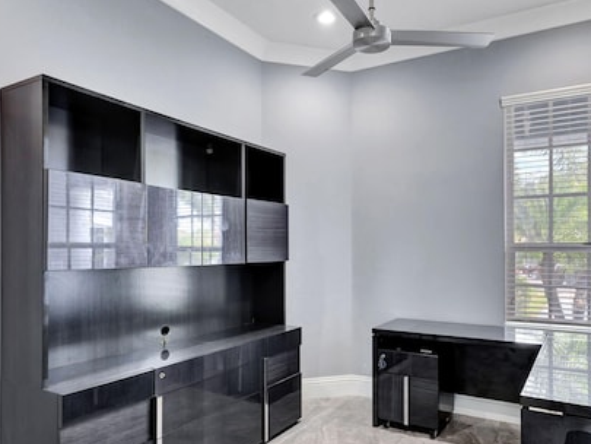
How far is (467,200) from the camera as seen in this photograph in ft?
12.3

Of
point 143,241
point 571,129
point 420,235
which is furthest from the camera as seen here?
point 420,235

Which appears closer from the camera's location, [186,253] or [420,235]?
[186,253]

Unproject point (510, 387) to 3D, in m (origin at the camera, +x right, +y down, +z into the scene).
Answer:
(1.67, 1.29, 3.37)

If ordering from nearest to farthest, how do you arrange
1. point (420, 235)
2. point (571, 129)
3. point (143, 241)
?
point (143, 241) < point (571, 129) < point (420, 235)

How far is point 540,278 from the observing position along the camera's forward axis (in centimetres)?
339

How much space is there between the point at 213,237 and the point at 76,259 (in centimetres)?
94

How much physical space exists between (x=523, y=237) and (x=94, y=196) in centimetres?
301

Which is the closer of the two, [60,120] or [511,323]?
[60,120]

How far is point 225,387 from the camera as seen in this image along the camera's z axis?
296 cm

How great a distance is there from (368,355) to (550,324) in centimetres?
163

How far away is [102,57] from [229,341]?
1975mm

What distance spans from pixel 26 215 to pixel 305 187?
2444 millimetres

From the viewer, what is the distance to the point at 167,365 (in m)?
2.60

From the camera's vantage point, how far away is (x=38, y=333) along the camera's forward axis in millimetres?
2233

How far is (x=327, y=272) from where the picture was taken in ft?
14.2

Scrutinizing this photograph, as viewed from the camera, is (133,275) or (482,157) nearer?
(133,275)

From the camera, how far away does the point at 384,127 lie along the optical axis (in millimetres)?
4234

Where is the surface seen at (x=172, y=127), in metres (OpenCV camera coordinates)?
(-0.79, -0.61, 3.14)

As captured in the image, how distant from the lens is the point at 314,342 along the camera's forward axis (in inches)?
167

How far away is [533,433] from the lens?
5.98 ft

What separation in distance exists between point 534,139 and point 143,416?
3.30 meters

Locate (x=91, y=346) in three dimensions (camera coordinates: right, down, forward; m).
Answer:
(-1.15, 0.71, 2.73)
